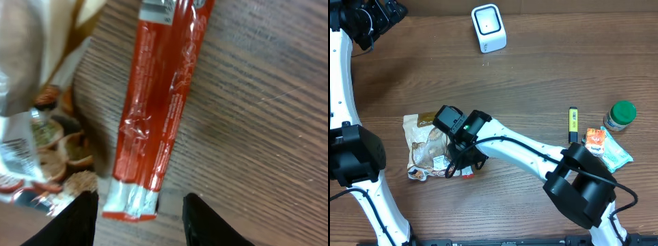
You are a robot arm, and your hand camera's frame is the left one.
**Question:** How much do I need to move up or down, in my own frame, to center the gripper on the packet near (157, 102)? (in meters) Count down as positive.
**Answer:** -0.036

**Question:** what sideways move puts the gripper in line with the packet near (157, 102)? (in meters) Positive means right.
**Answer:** +0.007

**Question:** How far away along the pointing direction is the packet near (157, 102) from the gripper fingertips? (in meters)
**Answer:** 0.026

